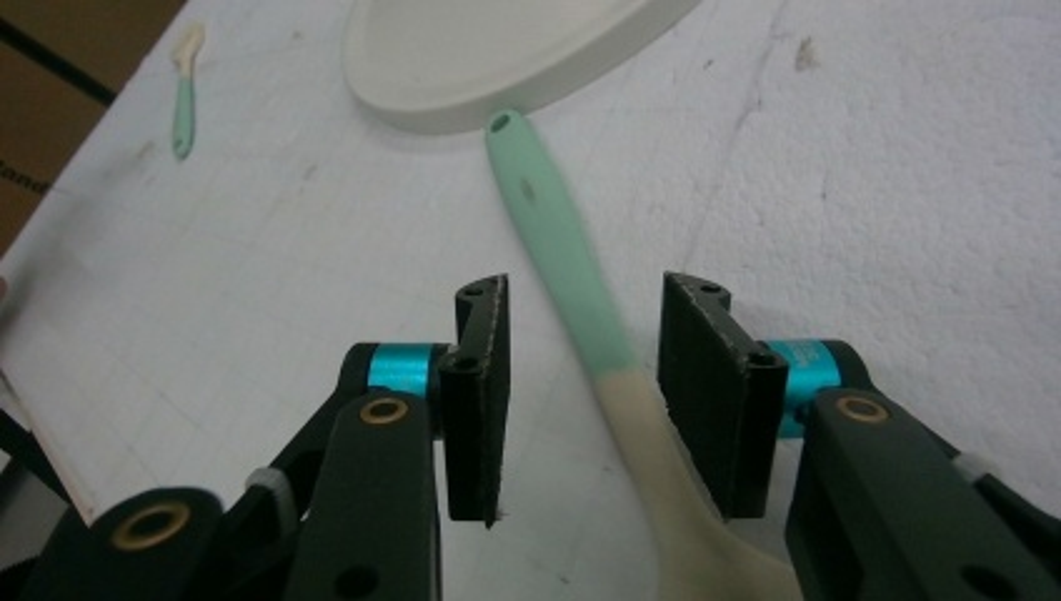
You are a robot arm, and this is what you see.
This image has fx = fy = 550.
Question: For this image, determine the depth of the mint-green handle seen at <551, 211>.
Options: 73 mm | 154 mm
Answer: 154 mm

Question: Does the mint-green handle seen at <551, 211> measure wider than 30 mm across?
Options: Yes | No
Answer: No

